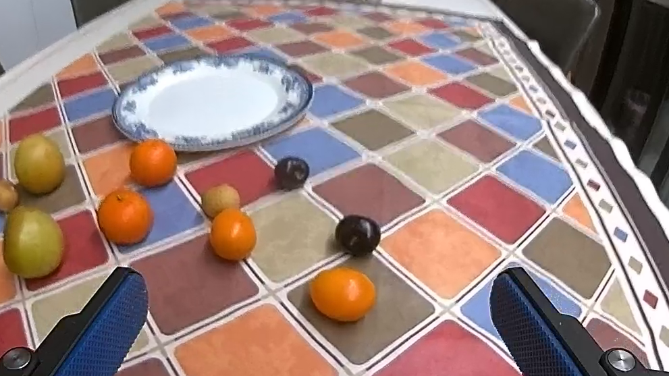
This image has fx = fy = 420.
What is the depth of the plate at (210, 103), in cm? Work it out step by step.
Real size ~ 21.3 cm
Edge pixels: (112, 115), (313, 90)
Apparent size = sqrt((313 - 112)**2 + (115 - 90)**2) = 203 px
Depth = focal length * real size / apparent size = 420 * 21.3 / 203 = 44.1 cm
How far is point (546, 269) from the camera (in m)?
0.26
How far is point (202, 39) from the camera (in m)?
0.62
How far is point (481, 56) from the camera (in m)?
0.61
